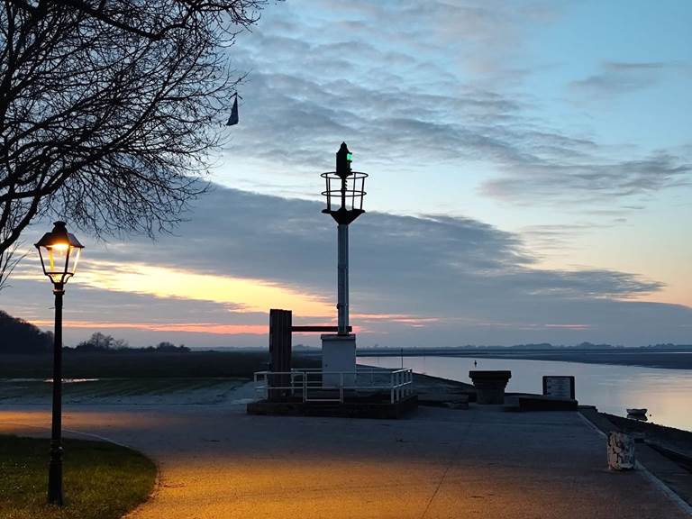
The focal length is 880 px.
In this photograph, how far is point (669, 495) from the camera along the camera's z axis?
1226 cm

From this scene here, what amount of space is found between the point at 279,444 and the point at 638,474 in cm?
731

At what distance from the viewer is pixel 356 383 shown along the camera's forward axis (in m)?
28.3

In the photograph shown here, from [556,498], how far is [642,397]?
46.7 metres

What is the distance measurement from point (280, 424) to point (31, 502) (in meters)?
11.9

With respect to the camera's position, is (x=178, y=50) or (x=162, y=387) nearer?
(x=178, y=50)

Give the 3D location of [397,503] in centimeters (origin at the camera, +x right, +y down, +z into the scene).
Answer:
(68, 321, 1155)

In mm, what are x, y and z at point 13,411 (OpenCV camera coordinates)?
(-10554, 4826, 27844)

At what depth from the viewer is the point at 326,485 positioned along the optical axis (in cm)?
1298

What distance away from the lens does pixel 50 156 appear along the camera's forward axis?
44.0 ft

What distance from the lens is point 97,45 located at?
13461 mm

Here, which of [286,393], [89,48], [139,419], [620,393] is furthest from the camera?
[620,393]

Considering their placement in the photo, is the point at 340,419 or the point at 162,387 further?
the point at 162,387

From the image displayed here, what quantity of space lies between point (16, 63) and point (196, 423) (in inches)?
490

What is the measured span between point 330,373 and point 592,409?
1032cm

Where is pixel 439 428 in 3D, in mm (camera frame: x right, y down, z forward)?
(2359, 4273, 22156)

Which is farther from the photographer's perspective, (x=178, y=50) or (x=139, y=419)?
(x=139, y=419)

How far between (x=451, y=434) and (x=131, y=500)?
1046 centimetres

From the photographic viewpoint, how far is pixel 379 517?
10648mm

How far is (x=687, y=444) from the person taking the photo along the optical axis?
27.4m

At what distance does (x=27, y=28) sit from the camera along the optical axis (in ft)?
41.3

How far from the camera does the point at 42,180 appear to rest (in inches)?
550

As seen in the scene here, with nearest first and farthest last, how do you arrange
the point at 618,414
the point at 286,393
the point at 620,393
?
the point at 286,393
the point at 618,414
the point at 620,393
